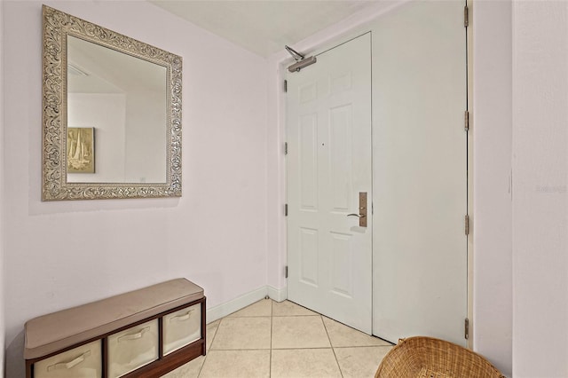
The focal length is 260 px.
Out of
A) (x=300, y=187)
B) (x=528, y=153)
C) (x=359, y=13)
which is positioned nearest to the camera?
(x=528, y=153)

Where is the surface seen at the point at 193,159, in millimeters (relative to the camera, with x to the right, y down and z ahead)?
(-740, -244, 2117)

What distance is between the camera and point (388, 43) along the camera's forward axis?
1831 millimetres

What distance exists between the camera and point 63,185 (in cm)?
150

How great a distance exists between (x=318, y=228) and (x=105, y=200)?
1.63 m

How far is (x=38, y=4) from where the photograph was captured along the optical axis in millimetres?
1422

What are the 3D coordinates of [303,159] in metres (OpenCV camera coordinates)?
(0.19, -0.28, 2.43)

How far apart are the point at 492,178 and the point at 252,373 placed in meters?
1.75

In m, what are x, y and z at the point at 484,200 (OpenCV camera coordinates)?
(1.04, 0.06, 1.34)

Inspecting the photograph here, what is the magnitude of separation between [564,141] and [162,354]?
6.48ft

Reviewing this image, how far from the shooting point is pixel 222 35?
2293mm

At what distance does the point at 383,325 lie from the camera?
1887 mm

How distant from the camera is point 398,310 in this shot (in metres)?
1.81

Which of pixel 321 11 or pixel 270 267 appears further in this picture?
pixel 270 267

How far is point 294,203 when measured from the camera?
8.25ft

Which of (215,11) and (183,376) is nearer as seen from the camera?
(183,376)

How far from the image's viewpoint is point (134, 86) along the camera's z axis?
180cm

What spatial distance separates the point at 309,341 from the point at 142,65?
7.65 ft

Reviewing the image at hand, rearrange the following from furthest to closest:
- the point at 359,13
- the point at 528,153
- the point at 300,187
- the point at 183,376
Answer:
1. the point at 300,187
2. the point at 359,13
3. the point at 183,376
4. the point at 528,153

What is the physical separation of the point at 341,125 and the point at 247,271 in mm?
1619

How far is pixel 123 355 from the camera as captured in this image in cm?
142

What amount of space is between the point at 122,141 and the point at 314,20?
5.63ft

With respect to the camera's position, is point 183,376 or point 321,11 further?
point 321,11
